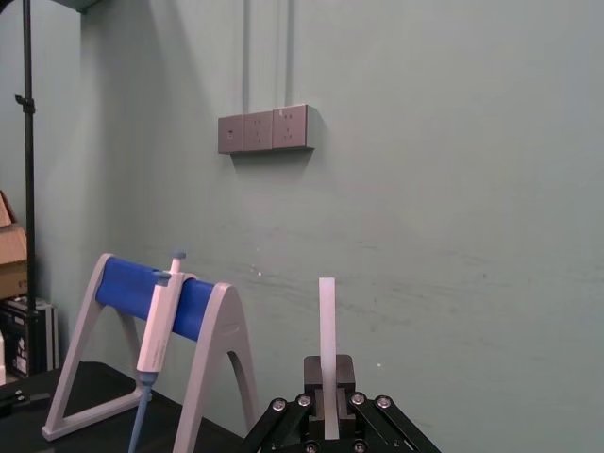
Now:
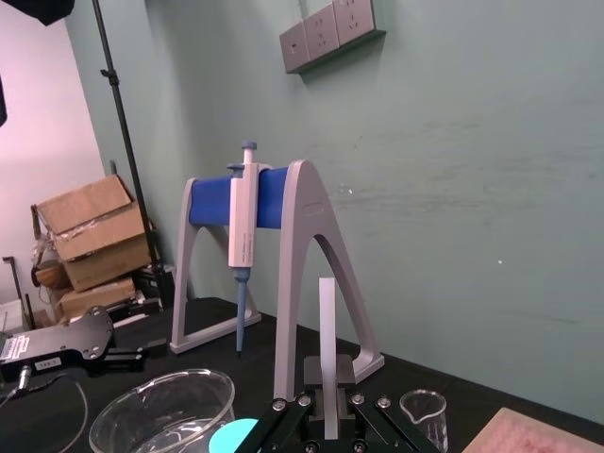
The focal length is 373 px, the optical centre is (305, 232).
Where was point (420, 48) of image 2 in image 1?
[340, 172]
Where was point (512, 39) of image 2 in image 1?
[410, 190]
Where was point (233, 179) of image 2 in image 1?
[157, 286]
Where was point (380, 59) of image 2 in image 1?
[305, 169]
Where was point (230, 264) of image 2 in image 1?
[139, 368]
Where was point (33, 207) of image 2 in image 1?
out of view
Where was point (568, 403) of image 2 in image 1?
out of view
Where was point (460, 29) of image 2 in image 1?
[372, 169]
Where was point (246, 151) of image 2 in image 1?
[174, 260]
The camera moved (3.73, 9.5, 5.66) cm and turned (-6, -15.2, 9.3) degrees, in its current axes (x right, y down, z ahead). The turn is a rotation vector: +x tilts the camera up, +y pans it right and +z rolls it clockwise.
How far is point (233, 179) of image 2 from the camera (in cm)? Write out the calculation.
In image 1: (157, 286)
Lens distortion: small
With the camera's turn undone = (157, 286) rotated by (6, 15.2, -9.3) degrees = (270, 258)
Parallax in y = 258 - 179 = 79 px
Pixels from centre = 258 - 232 = 26 px
Depth = (focal length × move down - pixels from centre × move ahead) / parallax = (373 × 9.5 - 26 × 5.66) / 79 = (3543.5 - 147.16) / 79 = 3396.34 / 79 = 43.0 cm
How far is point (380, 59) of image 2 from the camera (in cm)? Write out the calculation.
In image 1: (305, 169)
Lens distortion: small
With the camera's turn undone = (305, 169) rotated by (6, 15.2, -9.3) degrees = (393, 118)
Parallax in y = 118 - 59 = 59 px
Pixels from centre = 118 - 232 = -114 px
Depth = (focal length × move down - pixels from centre × move ahead) / parallax = (373 × 9.5 - (-114) × 5.66) / 59 = (3543.5 - (-645.24)) / 59 = 4188.74 / 59 = 71.0 cm
